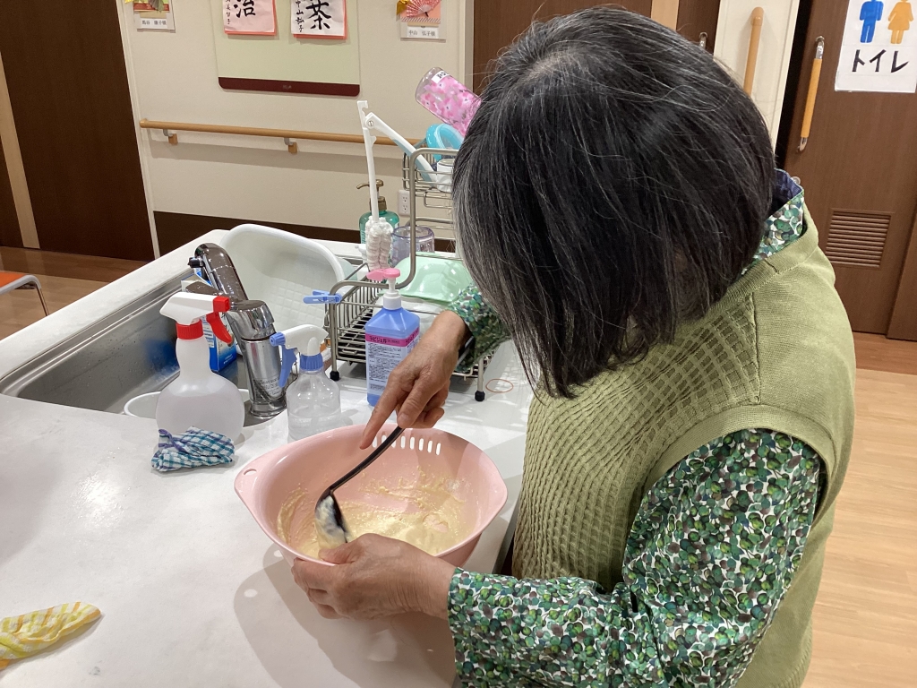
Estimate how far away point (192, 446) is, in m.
1.04
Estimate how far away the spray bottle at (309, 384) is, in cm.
112.2
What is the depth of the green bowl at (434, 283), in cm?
127.2
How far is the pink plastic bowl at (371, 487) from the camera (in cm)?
93.7
